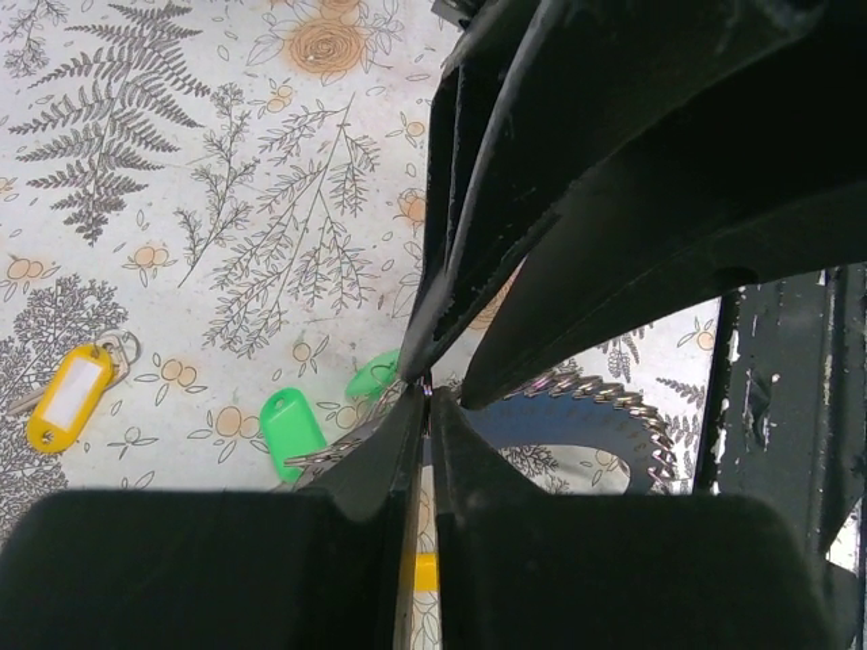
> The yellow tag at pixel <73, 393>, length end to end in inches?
1.9 inches end to end.
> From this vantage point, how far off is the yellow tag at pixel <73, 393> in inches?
Looks like 8.8 inches.
